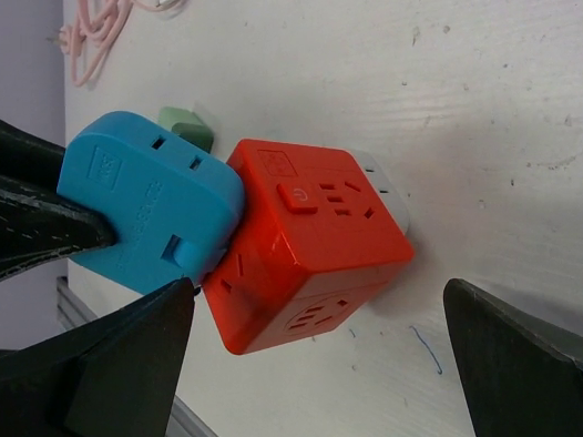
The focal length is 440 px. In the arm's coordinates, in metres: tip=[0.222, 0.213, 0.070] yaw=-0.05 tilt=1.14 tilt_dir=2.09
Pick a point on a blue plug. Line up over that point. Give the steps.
Blue plug: pixel (172, 202)
Going straight down, the gripper lands at: (318, 290)
Offset right in the image ~ -0.025 m
Offset up in the image ~ 0.030 m
Image right, in the arm's axes = (cos(yaw), sin(yaw)) = (cos(-0.05), sin(-0.05)) = (0.999, -0.050)
Image up, in the arm's axes = (-sin(yaw), cos(yaw)) = (0.050, 0.999)
Move = offset right * image right + offset up * image up = -0.025 * (0.999, -0.050) + 0.030 * (0.050, 0.999) = (-0.023, 0.031) m
Target = tip + move = (0.222, 0.213) + (-0.023, 0.031) = (0.199, 0.244) m
Length of the move = sqrt((-0.023)**2 + 0.031**2) = 0.039 m
Lined up before moving (within 0.02 m)? 0.039 >= 0.02, so no
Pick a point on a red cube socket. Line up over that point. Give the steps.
Red cube socket: pixel (317, 246)
Going straight down, the gripper lands at: (318, 290)
Offset right in the image ~ 0.006 m
Offset up in the image ~ 0.015 m
Image right, in the arm's axes = (cos(yaw), sin(yaw)) = (cos(-0.05), sin(-0.05)) = (0.999, -0.050)
Image up, in the arm's axes = (-sin(yaw), cos(yaw)) = (0.050, 0.999)
Move = offset right * image right + offset up * image up = 0.006 * (0.999, -0.050) + 0.015 * (0.050, 0.999) = (0.007, 0.015) m
Target = tip + move = (0.222, 0.213) + (0.007, 0.015) = (0.229, 0.228) m
Length of the move = sqrt(0.007**2 + 0.015**2) = 0.017 m
Lined up before moving (within 0.02 m)? 0.017 < 0.02, so yes
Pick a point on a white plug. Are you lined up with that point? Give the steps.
White plug: pixel (394, 202)
Going straight down, the gripper lands at: (318, 290)
Offset right in the image ~ -0.010 m, after correcting for the viewing angle (in raw pixels, the point is right of the landing spot)
Offset up in the image ~ 0.033 m
Image right, in the arm's axes = (cos(yaw), sin(yaw)) = (cos(-0.05), sin(-0.05)) = (0.999, -0.050)
Image up, in the arm's axes = (-sin(yaw), cos(yaw)) = (0.050, 0.999)
Move = offset right * image right + offset up * image up = -0.010 * (0.999, -0.050) + 0.033 * (0.050, 0.999) = (-0.008, 0.033) m
Target = tip + move = (0.222, 0.213) + (-0.008, 0.033) = (0.214, 0.246) m
Length of the move = sqrt((-0.008)**2 + 0.033**2) = 0.034 m
Lined up (within 0.02 m)? 0.034 >= 0.02, so no
